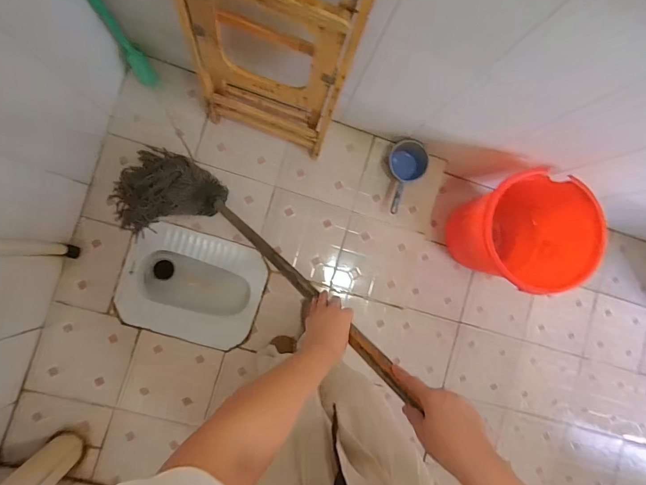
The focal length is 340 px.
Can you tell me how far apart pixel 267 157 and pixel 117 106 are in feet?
1.708

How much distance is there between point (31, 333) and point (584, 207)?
1864 mm

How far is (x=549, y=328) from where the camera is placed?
4.935 feet

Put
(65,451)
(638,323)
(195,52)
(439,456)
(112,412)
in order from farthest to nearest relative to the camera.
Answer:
(638,323), (112,412), (65,451), (195,52), (439,456)

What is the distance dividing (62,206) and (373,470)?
1163 mm

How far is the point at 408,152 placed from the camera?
1.249m

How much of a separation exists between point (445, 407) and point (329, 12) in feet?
2.196

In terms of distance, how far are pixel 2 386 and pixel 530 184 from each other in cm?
192.6

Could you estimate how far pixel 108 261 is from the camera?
1177 millimetres

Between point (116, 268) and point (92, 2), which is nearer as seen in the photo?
point (92, 2)

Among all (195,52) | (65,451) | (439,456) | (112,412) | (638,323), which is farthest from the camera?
(638,323)

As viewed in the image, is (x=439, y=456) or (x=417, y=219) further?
(x=417, y=219)

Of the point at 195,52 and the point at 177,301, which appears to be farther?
the point at 177,301

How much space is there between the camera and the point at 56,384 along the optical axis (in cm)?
114.2

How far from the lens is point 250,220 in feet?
4.120

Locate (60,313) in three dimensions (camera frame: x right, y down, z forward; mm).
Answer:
(-867, 235, 1137)

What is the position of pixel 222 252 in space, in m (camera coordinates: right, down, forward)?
(-0.361, 0.037, 1.235)

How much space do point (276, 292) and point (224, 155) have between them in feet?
1.727

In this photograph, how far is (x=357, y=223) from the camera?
1.299 m

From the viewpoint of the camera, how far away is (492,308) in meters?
1.499

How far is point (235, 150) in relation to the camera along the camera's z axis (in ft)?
4.046

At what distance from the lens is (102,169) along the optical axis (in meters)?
1.145

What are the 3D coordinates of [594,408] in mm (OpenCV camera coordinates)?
(1210, 739, 1531)
